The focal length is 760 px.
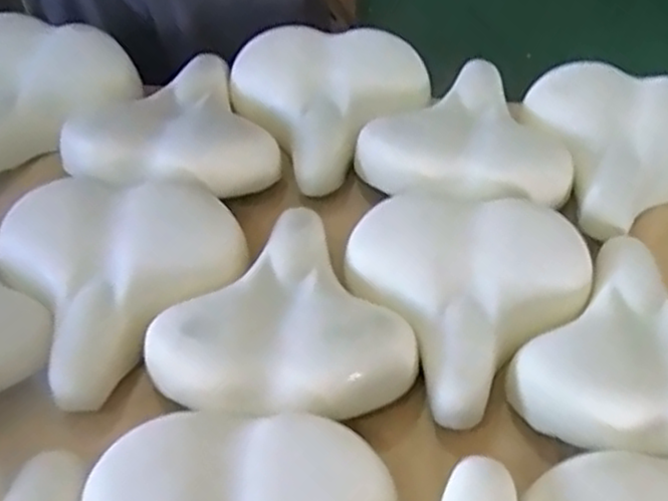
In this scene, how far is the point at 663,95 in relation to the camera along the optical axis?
90.7 centimetres

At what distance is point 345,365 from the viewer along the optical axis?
0.672m

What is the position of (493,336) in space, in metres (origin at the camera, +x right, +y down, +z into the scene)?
(0.149, 0.081, 0.702)

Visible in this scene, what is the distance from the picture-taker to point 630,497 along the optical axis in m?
0.573

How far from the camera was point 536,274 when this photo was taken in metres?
0.740

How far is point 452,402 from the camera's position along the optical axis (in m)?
0.668

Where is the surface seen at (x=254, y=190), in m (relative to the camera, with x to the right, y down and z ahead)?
(-0.090, -0.069, 0.889)

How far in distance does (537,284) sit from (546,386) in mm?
110

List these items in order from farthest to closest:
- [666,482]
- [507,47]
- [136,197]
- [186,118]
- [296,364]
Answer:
[507,47] > [186,118] > [136,197] > [296,364] > [666,482]

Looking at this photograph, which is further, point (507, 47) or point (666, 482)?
point (507, 47)

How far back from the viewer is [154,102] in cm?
95.2

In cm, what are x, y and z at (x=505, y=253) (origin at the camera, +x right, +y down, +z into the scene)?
(17.3, 0.3, 75.5)

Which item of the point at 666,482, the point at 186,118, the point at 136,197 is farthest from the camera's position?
the point at 186,118

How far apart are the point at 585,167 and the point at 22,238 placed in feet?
1.991

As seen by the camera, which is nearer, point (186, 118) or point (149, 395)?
point (149, 395)

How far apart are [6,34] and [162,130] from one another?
0.269 metres

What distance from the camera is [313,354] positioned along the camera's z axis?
2.182 ft

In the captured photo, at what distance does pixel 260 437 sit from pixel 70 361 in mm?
218

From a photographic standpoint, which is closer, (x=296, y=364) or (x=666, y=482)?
(x=666, y=482)

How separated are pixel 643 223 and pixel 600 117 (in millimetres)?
154

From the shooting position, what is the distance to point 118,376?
0.736m

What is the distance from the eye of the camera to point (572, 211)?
87.2cm

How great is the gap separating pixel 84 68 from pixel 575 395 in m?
0.717
